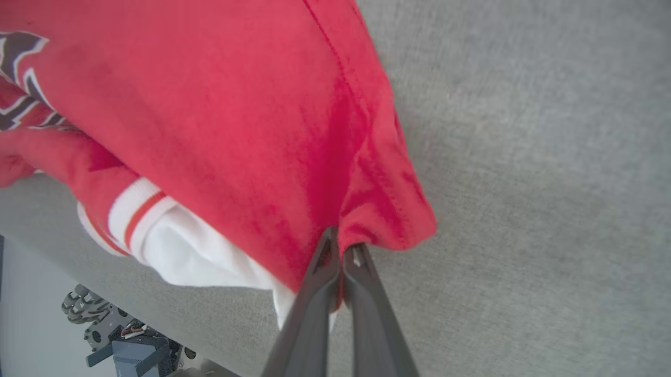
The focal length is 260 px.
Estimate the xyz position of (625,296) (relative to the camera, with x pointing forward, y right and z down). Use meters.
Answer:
(0.103, 0.122, 0.045)

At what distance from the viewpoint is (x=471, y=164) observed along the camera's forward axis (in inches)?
4.30

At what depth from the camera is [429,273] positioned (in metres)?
0.131

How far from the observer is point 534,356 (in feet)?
0.408

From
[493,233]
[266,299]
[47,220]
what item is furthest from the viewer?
[47,220]

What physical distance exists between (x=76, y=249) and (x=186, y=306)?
11.1 cm

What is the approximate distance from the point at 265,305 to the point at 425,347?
0.094m

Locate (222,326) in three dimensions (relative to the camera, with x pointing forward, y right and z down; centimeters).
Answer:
(17.0, -7.4, 9.1)

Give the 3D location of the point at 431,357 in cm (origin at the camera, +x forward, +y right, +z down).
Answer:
(13.9, 5.2, 9.2)

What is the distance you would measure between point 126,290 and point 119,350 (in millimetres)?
497

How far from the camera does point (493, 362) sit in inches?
5.18

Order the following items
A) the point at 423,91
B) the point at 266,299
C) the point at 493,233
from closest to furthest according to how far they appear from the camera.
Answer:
the point at 423,91 → the point at 493,233 → the point at 266,299

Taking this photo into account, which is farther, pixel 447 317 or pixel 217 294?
pixel 217 294

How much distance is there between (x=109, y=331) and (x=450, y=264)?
0.687 meters

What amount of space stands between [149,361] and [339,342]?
21.74 inches

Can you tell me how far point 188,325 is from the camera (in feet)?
0.587

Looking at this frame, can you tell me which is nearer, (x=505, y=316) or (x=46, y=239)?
(x=505, y=316)

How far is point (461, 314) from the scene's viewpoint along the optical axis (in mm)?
132

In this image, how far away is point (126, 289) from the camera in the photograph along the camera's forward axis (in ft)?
0.619

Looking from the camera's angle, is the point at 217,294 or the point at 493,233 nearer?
the point at 493,233

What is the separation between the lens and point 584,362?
0.115 metres

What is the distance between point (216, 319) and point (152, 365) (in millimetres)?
487

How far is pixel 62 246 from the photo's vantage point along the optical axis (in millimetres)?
203
